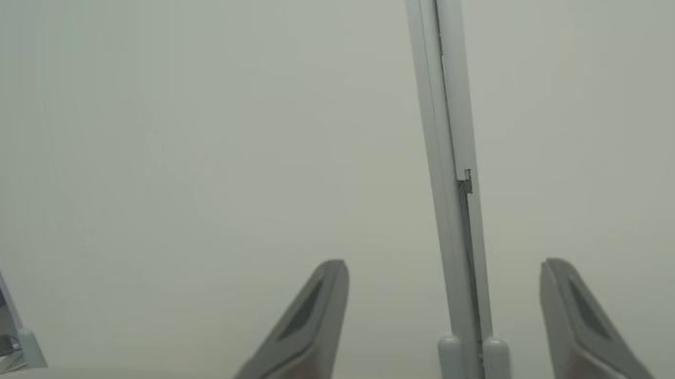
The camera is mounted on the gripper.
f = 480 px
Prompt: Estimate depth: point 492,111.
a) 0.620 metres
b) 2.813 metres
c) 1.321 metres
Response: a

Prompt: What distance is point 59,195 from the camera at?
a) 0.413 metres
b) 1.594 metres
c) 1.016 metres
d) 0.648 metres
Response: c

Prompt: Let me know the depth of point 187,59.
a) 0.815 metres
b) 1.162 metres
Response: a

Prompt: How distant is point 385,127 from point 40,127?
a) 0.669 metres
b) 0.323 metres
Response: a

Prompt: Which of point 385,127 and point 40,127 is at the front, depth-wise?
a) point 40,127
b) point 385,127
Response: b

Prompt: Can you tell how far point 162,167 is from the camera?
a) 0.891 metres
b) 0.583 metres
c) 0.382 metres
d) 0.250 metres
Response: a

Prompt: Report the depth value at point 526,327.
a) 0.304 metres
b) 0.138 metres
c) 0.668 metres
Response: c

